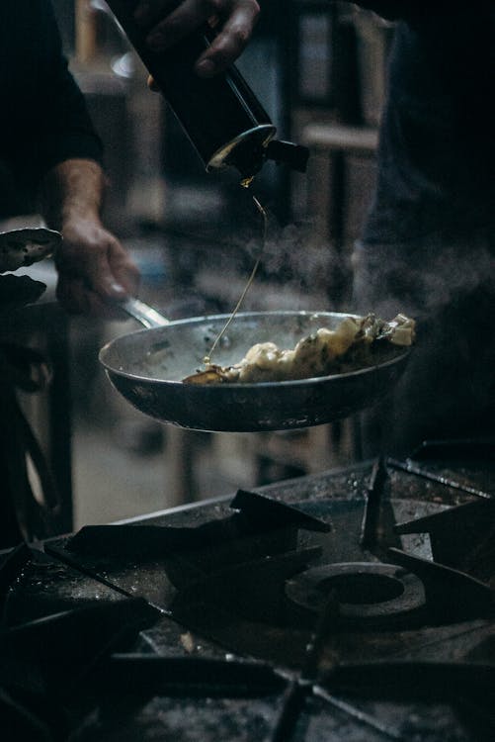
1. Do you think the stove burner ring or the food in pan at (315, 353) is bigger in real life?
The food in pan.
2. What's the camera depth reading for the food in pan at (315, 353)?
Approximately 126.6 cm.
3. Estimate the camera's range to the frying pan at (235, 404).
Approximately 117.8 cm.
